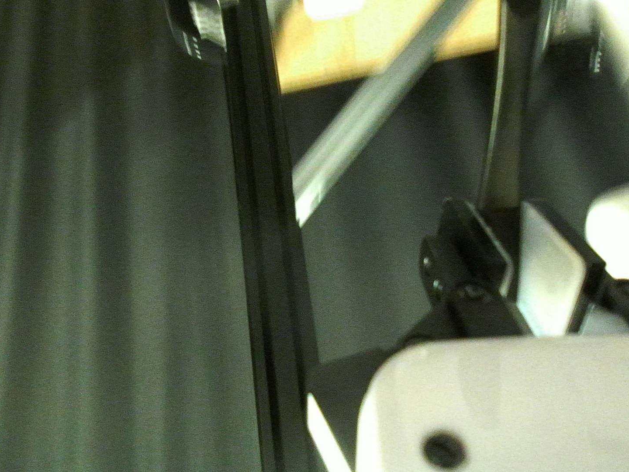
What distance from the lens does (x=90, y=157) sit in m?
0.70

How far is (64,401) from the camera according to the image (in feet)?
2.05

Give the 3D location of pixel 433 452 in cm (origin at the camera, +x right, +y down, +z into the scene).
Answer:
(1.7, 3.1, 6.9)

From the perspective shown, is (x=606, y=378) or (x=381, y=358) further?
(x=381, y=358)

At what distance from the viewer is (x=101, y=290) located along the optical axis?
659 mm

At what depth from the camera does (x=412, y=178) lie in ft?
2.13

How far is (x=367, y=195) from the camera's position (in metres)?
0.65

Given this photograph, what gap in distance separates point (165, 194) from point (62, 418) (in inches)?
12.92

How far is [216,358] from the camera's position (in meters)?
0.62

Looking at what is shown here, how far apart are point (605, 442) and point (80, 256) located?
0.71m

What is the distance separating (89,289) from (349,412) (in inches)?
25.67

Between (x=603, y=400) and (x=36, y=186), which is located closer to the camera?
(x=603, y=400)

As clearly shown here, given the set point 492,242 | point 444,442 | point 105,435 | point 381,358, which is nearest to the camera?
point 444,442

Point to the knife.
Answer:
(505, 130)

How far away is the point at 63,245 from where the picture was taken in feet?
2.21

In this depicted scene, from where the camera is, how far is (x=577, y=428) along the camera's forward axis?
69mm

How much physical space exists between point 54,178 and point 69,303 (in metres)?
0.19

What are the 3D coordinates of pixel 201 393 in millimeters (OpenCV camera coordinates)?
(-148, 204, 614)
